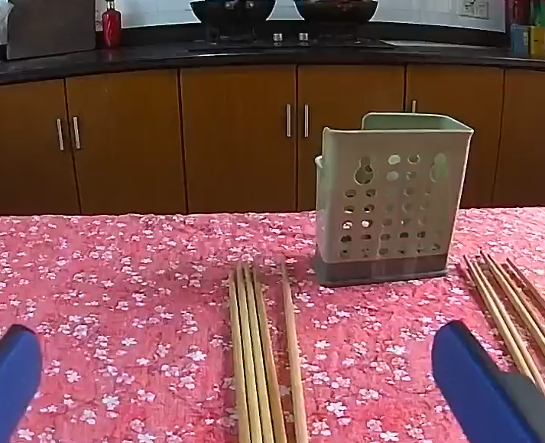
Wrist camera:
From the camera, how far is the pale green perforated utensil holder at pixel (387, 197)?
38.4 centimetres from the camera.
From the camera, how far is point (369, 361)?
31.8 centimetres from the camera.
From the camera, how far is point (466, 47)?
195.7 centimetres from the camera.
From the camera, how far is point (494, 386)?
8.4 centimetres from the camera.
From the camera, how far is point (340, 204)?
38.2 centimetres from the camera.
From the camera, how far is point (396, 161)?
37.1 centimetres from the camera.
